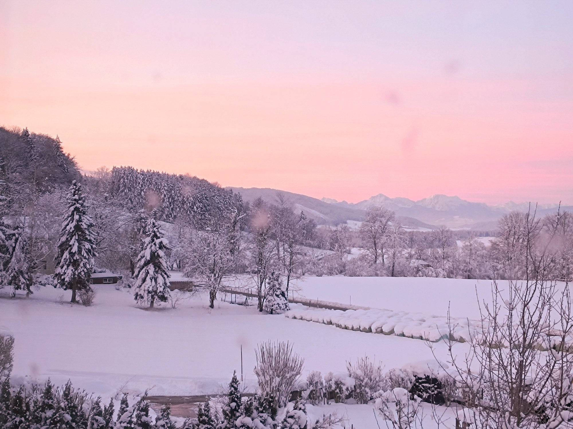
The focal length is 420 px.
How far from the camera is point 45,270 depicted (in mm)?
44656

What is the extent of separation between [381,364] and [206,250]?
72.1ft

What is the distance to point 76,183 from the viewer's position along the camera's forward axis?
3105cm

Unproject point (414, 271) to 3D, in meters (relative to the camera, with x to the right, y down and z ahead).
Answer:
(17.05, 7.62, 55.97)

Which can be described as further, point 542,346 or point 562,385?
point 542,346

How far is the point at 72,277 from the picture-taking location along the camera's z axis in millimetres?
30969

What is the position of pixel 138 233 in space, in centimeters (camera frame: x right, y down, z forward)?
(-1634, 212, 4625)

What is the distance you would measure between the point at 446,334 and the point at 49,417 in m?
18.9

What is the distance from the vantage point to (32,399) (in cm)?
714

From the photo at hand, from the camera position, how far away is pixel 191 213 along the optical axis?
7788 centimetres

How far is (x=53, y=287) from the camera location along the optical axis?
119ft

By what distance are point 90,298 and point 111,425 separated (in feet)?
89.3

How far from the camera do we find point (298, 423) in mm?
6867

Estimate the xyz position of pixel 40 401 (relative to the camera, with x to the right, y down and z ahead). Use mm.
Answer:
(-3958, 3006, 6742)

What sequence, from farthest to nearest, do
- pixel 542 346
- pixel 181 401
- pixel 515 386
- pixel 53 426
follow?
pixel 542 346 → pixel 181 401 → pixel 53 426 → pixel 515 386

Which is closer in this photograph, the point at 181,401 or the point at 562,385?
the point at 562,385

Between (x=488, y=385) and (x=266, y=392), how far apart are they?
4.37m

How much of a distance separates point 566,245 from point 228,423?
39.9m

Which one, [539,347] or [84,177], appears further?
[84,177]

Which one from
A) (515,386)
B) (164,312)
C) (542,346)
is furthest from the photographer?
(164,312)

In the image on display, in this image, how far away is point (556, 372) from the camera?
534cm

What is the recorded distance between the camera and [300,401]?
7258mm

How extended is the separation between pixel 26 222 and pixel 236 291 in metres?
21.9
